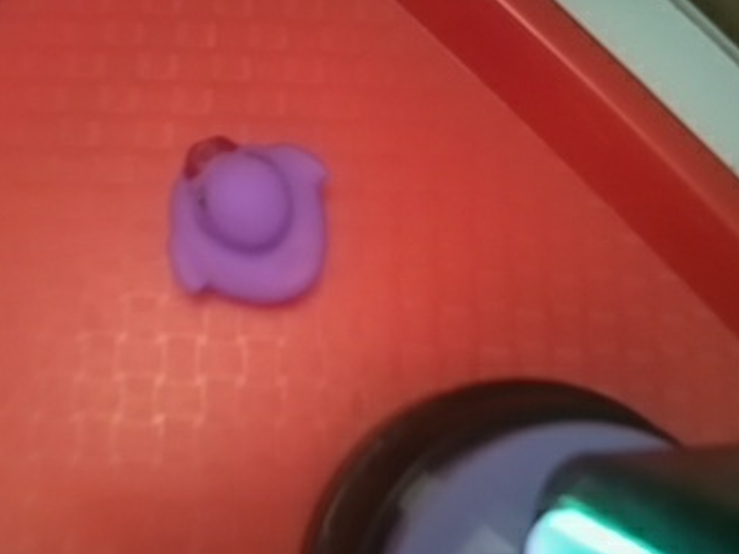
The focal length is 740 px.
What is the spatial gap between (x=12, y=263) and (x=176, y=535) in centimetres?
6.6

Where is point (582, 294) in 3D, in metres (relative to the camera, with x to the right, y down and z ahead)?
(0.047, 0.004, 0.168)

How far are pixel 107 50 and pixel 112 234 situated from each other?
43 millimetres

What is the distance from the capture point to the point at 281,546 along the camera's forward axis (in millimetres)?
145

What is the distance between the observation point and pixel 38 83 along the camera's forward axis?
15.5 centimetres

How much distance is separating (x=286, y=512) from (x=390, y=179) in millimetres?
75

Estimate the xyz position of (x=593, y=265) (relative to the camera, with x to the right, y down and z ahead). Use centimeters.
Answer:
(5.0, -0.2, 17.0)

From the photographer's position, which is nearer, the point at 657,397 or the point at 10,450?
the point at 10,450

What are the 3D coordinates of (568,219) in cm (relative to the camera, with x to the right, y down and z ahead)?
(4.4, -1.3, 17.1)

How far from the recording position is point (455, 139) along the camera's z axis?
0.17 m

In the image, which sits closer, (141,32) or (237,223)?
(237,223)

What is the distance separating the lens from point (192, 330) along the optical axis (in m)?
0.15

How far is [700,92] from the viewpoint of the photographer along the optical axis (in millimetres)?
190

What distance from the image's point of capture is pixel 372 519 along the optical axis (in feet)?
0.42

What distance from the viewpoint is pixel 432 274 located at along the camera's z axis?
0.16m

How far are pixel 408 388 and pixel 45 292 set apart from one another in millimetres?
79

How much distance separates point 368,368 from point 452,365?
0.02 m

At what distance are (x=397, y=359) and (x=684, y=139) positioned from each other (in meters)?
0.07

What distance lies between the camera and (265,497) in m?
0.15

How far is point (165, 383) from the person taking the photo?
147mm
